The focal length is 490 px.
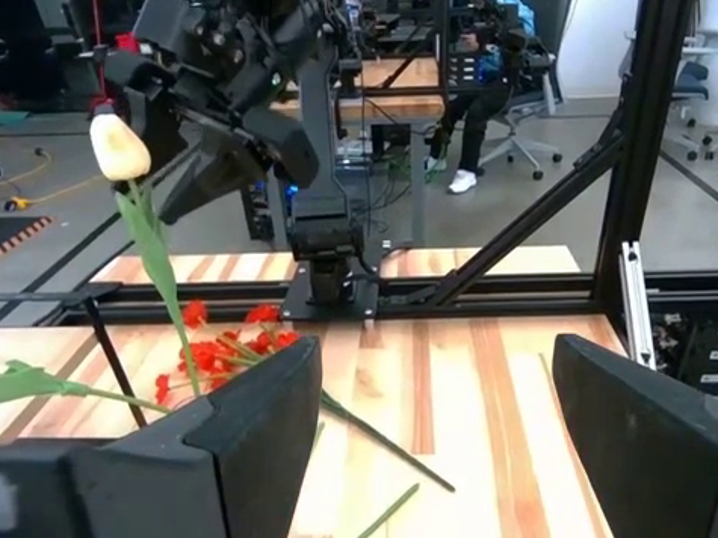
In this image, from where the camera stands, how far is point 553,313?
62.3cm

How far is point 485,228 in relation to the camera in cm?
254.5

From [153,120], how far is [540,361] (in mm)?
459

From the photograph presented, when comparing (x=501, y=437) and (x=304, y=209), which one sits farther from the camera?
(x=304, y=209)

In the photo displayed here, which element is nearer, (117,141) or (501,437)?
(117,141)

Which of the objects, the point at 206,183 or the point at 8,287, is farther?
the point at 8,287

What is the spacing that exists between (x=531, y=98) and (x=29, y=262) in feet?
9.69

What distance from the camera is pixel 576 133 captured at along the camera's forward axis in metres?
3.70

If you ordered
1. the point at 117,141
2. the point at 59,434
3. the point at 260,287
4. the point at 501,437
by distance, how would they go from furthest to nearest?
the point at 260,287 > the point at 59,434 > the point at 501,437 > the point at 117,141

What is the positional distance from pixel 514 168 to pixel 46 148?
3.98 metres

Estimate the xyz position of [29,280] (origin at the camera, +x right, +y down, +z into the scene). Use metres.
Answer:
(-1.622, 0.057, 2.539)

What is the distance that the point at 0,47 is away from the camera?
182.48 inches

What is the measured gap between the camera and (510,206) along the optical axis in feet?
9.05

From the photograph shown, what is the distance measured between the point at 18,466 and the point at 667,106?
1.924 ft

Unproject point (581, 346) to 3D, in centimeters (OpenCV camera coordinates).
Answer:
(4.4, 1.5, 9.3)

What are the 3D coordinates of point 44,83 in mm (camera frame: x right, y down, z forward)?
(-2926, -1733, 4796)

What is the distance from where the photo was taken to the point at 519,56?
163.3 centimetres

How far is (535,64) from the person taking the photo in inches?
61.94

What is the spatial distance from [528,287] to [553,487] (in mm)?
301

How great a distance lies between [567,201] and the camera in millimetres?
537

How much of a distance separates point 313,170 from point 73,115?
223.33 inches

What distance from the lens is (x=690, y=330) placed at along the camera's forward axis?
0.61 metres

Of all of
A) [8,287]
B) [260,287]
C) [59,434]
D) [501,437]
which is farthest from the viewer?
[8,287]
